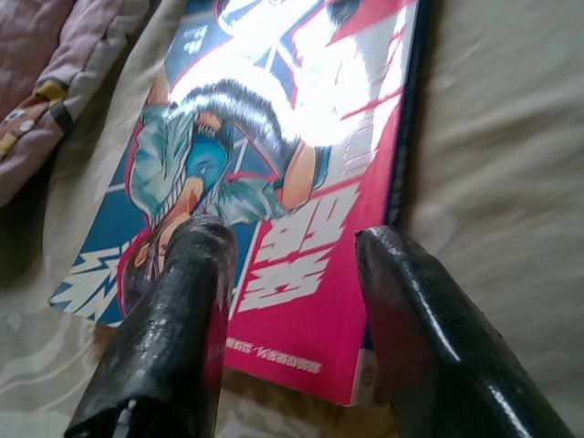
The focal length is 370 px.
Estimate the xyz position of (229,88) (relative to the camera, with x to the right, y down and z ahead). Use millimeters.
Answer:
(-31, -66, 187)

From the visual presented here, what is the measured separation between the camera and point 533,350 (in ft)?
0.31

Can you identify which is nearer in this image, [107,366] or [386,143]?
[107,366]

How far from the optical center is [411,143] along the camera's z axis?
5.37 inches

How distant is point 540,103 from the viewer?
0.382 ft

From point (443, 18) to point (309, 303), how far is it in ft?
0.42

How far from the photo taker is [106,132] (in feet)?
0.80

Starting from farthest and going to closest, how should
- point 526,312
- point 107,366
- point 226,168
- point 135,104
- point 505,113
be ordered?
point 135,104 → point 226,168 → point 505,113 → point 526,312 → point 107,366

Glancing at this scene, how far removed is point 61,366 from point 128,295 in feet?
0.20

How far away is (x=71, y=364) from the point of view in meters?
0.18

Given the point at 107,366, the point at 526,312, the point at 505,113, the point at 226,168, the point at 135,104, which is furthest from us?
the point at 135,104

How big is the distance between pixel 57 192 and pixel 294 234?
0.607 ft

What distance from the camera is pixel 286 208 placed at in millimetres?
145

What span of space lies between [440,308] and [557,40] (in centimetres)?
11.5

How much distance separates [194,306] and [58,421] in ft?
0.53

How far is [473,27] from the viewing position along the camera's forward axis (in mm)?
141

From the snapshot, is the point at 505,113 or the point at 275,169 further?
the point at 275,169

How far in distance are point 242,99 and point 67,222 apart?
13.8cm

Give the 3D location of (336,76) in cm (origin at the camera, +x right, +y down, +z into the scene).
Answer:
(2.0, -6.0, 15.6)

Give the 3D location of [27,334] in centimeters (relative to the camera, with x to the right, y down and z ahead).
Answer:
(-14.6, 6.6, 20.5)

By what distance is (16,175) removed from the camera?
0.760 feet

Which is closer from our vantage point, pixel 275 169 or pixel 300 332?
pixel 300 332

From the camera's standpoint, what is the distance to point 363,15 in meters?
0.16
